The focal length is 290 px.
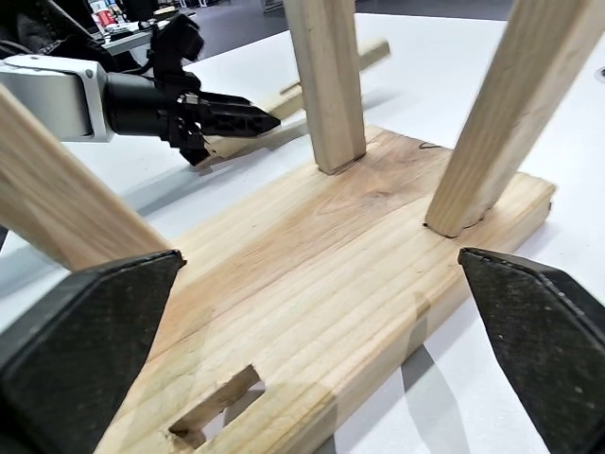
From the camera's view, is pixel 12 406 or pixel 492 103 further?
pixel 492 103

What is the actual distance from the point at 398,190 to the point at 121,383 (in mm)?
170

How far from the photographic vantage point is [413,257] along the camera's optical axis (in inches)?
5.69

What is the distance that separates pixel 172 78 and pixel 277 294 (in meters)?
0.231

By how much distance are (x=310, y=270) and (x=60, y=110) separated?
237 millimetres

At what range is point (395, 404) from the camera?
0.405 ft

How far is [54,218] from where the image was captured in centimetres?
13.0

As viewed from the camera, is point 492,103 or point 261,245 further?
point 261,245

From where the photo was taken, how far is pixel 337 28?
17.2cm

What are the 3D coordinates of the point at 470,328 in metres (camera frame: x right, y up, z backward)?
(0.078, -0.042, -0.138)

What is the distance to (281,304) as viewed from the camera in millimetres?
143

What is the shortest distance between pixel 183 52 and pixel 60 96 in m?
0.104

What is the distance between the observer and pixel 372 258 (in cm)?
15.0

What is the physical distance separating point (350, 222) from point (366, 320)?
0.067 metres

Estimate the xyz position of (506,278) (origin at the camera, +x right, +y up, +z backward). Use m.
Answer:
(0.052, -0.010, -0.076)

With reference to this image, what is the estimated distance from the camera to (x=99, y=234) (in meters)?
0.143

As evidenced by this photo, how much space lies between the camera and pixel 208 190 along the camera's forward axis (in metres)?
0.285

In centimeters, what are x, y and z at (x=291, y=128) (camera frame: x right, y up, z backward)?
(-1.9, 13.2, -33.6)

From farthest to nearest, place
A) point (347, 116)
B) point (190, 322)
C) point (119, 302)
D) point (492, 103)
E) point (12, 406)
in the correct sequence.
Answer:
1. point (347, 116)
2. point (190, 322)
3. point (492, 103)
4. point (119, 302)
5. point (12, 406)

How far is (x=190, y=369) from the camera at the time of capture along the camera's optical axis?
13.0cm

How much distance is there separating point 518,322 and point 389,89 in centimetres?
33.4

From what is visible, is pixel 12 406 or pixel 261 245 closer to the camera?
pixel 12 406

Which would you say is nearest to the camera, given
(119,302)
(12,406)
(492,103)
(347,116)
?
(12,406)
